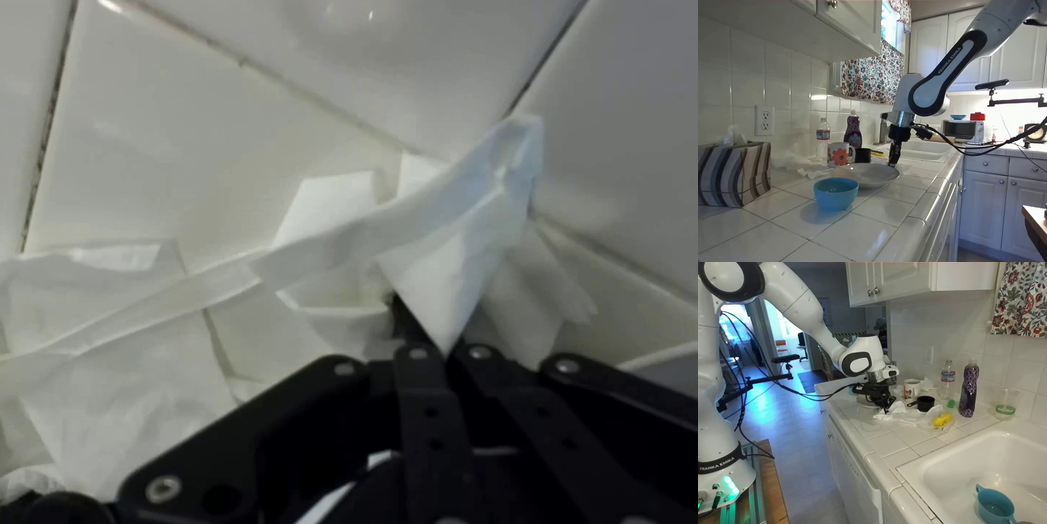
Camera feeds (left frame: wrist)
How far does the camera sit from pixel column 69, row 200?
=> The camera is 15.7 centimeters from pixel column 69, row 200.
Say the depth of pixel column 261, row 23.
=> Estimated at 13.2 centimeters.
What's farther from the viewpoint: pixel column 96, row 176 or pixel column 285, row 339?
=> Pixel column 285, row 339 lies farther out.
What's the depth of the tissue at pixel column 465, row 247 in this frame?
=> Approximately 14.9 centimeters.
What depth would a depth sensor at the camera report for pixel column 638, row 144?
=> Roughly 14.4 centimeters.
